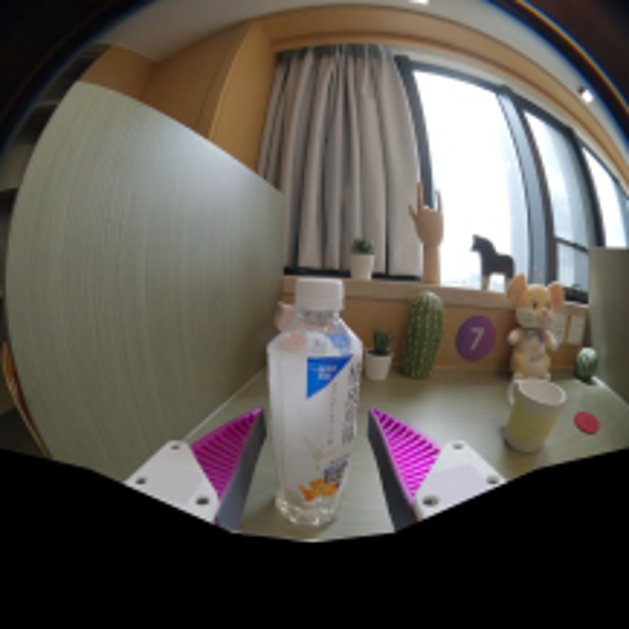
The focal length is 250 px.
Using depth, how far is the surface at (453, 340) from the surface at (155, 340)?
approximately 0.605 meters
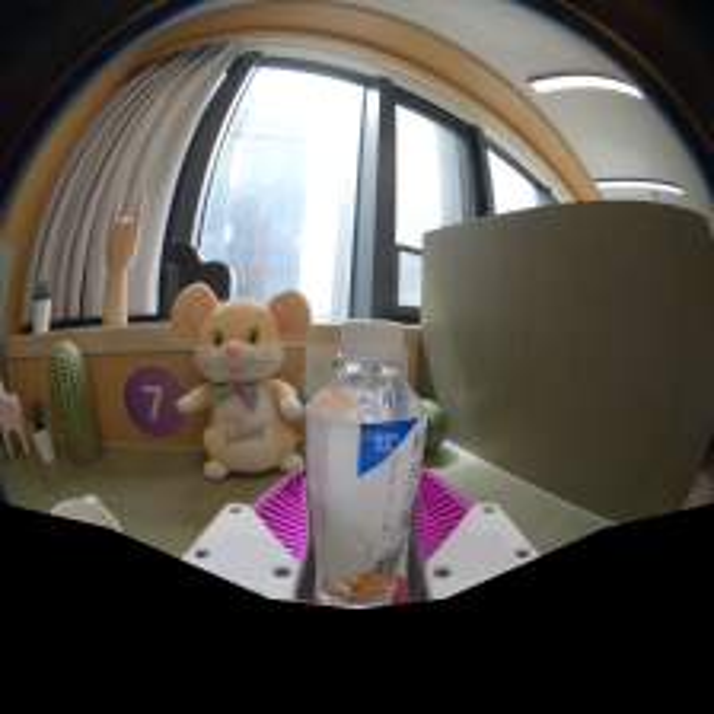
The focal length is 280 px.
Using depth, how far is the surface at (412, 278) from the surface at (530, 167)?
approximately 1.788 meters
